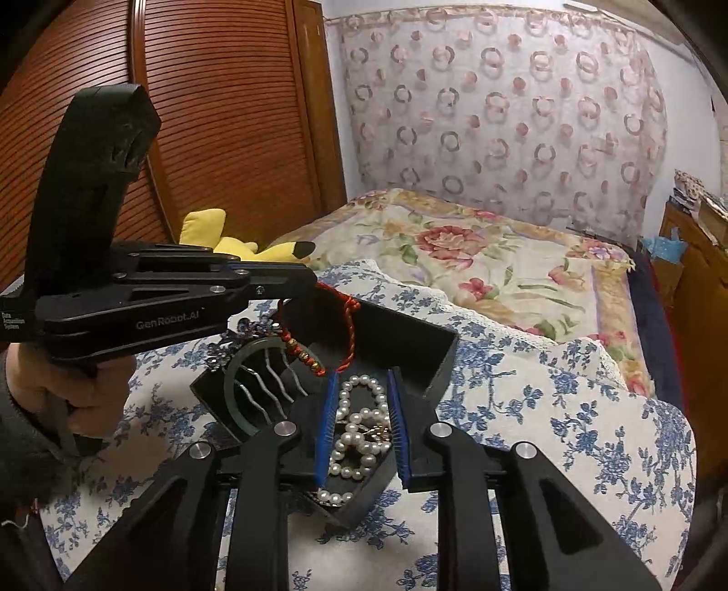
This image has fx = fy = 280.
1. Determine whether the blue-flowered cloth at 546,409 is located at a distance greater than 0.3 meters from the camera.
no
2. Determine whether the black open box at 410,346 is located at a distance greater than 0.44 meters from the camera.
no
3. Determine whether the surface at 576,223 is located at a distance greater than 0.9 meters from the camera.
yes
4. Determine whether the surface at 414,177 is located at a distance greater than 0.97 meters from the camera.
yes
5. Determine whether the slatted wardrobe at 219,114 is located at a distance greater than 0.3 meters from the camera.
yes
